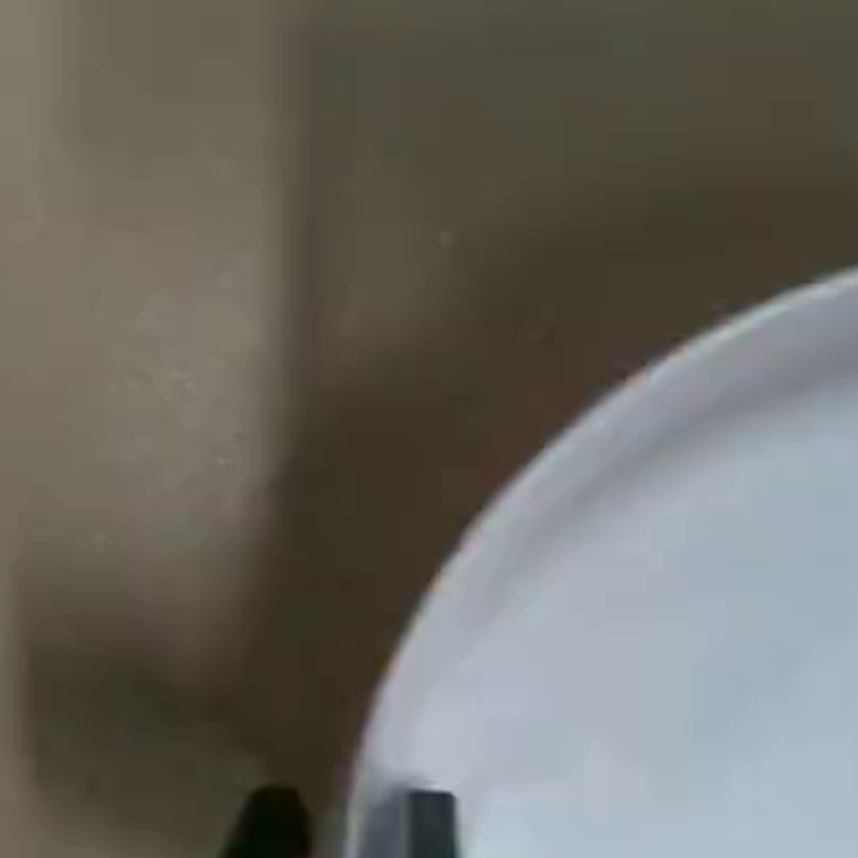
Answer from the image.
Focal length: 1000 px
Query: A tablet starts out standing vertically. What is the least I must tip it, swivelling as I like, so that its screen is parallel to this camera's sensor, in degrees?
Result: 82 deg.
